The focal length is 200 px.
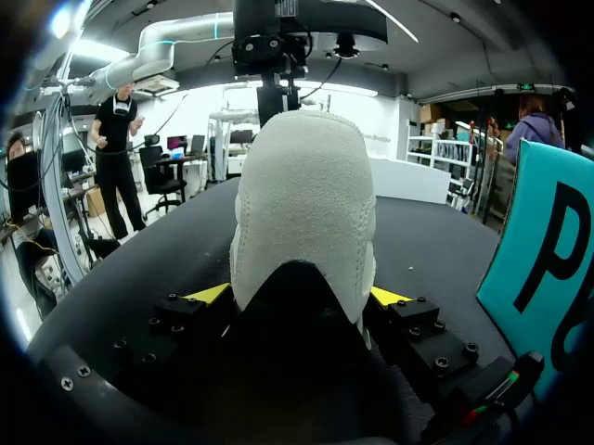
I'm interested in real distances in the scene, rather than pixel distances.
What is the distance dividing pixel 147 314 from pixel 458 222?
531 mm

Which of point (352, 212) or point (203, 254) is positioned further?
point (203, 254)

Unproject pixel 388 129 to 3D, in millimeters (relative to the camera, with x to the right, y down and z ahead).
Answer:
(2295, -2282, 4275)

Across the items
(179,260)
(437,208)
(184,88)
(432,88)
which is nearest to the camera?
(179,260)

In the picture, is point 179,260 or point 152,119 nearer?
point 179,260

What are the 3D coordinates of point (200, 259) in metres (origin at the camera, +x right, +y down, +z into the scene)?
(-0.099, 0.041, 0.178)

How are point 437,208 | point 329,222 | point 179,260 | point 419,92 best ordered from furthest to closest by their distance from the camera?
point 419,92
point 437,208
point 179,260
point 329,222

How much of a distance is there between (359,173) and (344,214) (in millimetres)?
19

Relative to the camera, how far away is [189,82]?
3.573m

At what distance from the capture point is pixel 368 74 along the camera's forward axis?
369.1cm

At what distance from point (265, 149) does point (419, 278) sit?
182 millimetres

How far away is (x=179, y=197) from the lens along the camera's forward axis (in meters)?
2.388

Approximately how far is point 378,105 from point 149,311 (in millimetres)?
5373

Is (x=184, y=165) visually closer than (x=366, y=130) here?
Yes

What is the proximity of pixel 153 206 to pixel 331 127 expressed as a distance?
323.6 cm

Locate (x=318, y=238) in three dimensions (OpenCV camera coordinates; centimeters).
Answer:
(0.8, 0.8, 7.5)

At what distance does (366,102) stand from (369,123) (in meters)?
0.571

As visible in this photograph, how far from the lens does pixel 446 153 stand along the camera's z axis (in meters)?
2.824

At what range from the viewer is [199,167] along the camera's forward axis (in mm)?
2295

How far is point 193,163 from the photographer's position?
228.8 cm

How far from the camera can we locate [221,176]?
2.144m

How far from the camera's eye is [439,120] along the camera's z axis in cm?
308.0

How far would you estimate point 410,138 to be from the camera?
4.041 meters
